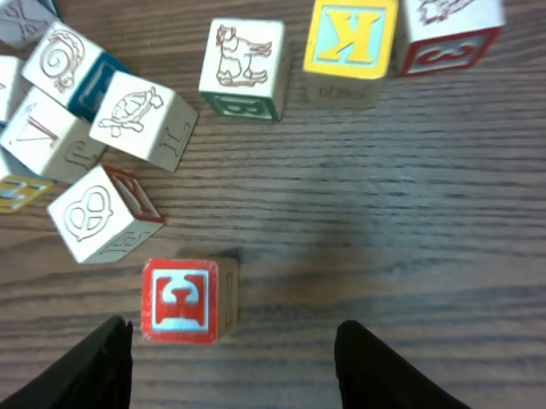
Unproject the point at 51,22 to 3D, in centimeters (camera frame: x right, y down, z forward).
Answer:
(-11.8, -9.7, 18.5)

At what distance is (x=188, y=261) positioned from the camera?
0.439 ft

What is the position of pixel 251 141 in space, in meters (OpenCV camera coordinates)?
(-0.010, -0.028, 0.166)

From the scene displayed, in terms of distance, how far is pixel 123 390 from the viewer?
86 mm

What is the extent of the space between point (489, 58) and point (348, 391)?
0.141 metres

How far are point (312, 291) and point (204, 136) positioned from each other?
0.277 feet

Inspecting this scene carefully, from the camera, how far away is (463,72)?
0.156m

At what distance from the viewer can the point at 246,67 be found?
0.454 ft

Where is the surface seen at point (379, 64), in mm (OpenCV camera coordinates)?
(37, -49, 131)

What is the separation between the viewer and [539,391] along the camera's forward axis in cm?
14.0

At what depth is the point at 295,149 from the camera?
163 millimetres

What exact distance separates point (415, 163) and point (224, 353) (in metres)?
0.113

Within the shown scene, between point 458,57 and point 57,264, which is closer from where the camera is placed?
point 458,57

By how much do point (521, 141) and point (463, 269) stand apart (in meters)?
0.055

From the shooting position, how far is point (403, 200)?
0.504ft

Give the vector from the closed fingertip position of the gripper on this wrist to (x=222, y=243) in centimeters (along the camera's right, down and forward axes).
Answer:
(-1.5, -1.7, 6.9)

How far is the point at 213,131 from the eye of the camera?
0.169 meters

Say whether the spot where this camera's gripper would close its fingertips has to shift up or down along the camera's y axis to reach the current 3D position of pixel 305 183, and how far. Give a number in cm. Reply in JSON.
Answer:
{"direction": "up", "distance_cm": 4.4}

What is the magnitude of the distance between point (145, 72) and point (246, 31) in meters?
0.066

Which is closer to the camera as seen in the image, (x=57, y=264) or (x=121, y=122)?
(x=121, y=122)

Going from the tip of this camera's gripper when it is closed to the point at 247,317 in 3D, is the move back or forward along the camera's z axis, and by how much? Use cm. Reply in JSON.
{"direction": "forward", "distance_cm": 6.4}

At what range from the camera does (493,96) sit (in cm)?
15.3

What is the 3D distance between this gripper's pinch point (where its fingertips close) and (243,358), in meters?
0.070

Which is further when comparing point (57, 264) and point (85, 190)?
point (57, 264)
